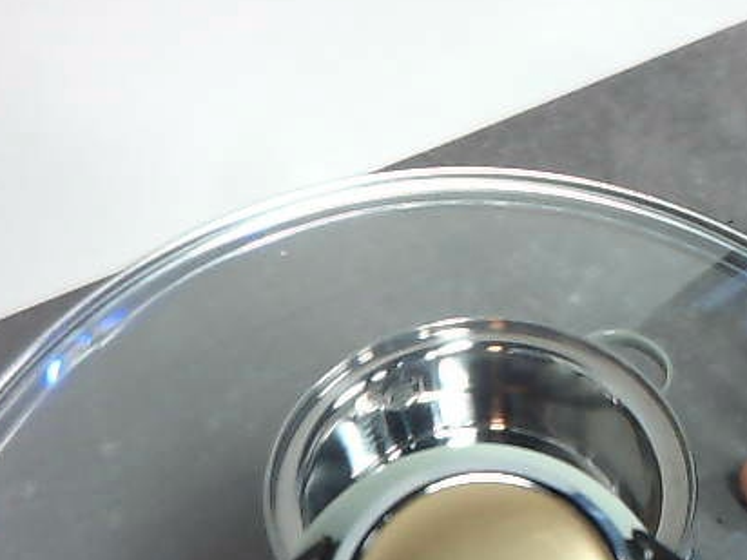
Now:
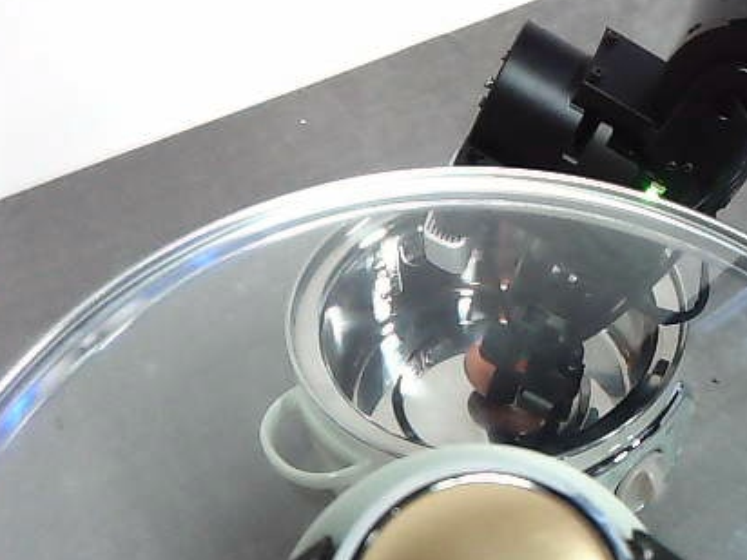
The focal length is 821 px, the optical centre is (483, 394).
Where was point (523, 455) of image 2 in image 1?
moved
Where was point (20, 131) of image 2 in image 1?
out of view
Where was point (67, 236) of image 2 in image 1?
hidden
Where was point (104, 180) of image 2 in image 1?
hidden
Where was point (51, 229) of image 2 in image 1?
hidden
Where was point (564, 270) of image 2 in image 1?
out of view
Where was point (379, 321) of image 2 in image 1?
out of view
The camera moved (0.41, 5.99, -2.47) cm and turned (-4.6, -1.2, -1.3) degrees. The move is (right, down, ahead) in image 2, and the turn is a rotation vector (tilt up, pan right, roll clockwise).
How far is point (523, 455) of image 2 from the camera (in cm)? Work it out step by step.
Same point in image 1: it moved, so can't triangulate
Depth ≈ 11.9 cm
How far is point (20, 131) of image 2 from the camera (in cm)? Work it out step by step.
Same point in image 1: out of view, so can't triangulate
Depth ≈ 73.4 cm
